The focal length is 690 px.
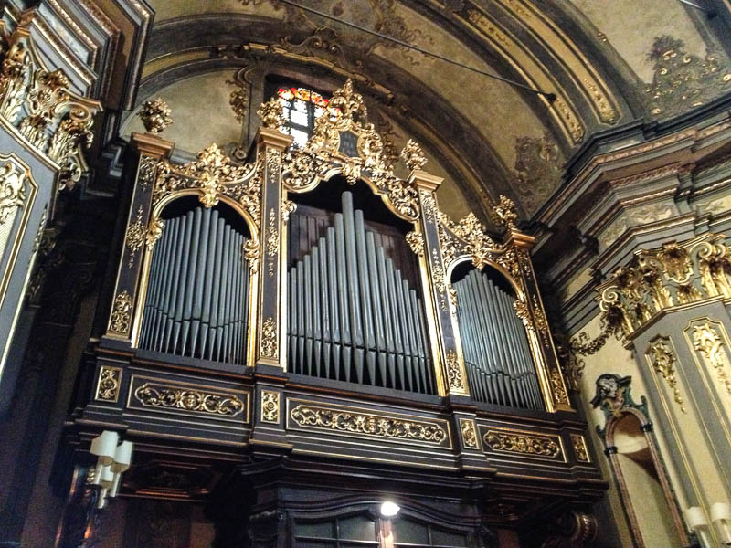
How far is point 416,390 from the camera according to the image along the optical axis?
627cm

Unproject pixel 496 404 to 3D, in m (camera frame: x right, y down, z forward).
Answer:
(1.25, 1.24, 6.61)

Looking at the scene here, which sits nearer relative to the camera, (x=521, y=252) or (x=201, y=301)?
(x=201, y=301)

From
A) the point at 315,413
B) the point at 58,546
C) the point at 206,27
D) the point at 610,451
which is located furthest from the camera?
the point at 206,27

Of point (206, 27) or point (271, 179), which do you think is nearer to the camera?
point (271, 179)

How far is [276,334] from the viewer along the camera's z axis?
5.82 meters

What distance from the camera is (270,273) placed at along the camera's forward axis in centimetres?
623

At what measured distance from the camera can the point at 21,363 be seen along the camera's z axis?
19.8 ft

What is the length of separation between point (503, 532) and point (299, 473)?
9.61 feet

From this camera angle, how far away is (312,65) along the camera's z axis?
32.2 feet

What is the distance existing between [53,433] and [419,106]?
6531mm

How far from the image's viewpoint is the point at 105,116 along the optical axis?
6.31 metres

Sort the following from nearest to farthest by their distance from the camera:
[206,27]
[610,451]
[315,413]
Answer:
[315,413]
[610,451]
[206,27]

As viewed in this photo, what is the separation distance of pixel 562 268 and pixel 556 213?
2.52ft

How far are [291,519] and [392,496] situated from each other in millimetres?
923

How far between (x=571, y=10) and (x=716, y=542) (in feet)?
19.3

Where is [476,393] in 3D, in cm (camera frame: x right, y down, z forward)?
(105, 113, 657)

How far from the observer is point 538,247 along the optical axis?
8.30 m

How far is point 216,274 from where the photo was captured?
19.9ft

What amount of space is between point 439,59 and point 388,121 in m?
1.16

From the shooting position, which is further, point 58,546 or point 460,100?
point 460,100

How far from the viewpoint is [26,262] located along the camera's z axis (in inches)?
178

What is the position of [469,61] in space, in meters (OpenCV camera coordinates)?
(1.36, -2.79, 9.12)
